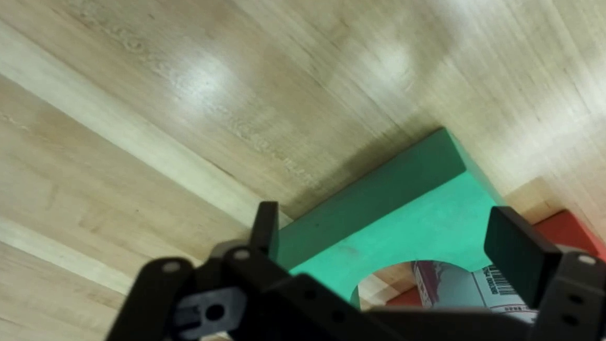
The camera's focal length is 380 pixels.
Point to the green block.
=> (418,217)
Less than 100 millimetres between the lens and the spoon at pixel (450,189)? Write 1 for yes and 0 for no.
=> not in the image
